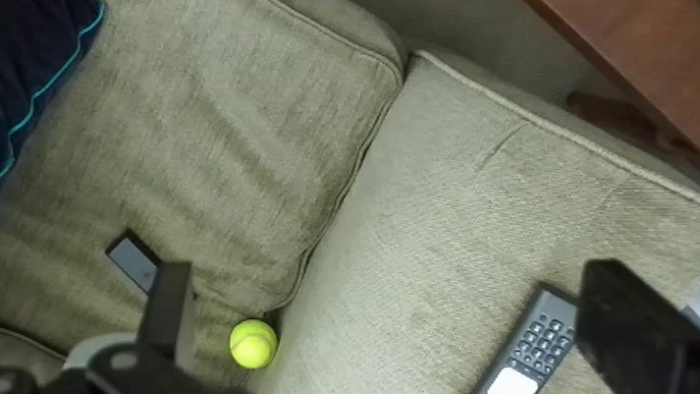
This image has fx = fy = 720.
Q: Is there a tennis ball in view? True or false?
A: True.
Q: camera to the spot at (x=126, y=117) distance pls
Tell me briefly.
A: The depth is 23.4 inches.
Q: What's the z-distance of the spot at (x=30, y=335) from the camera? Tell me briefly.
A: Somewhere near 24.9 inches.
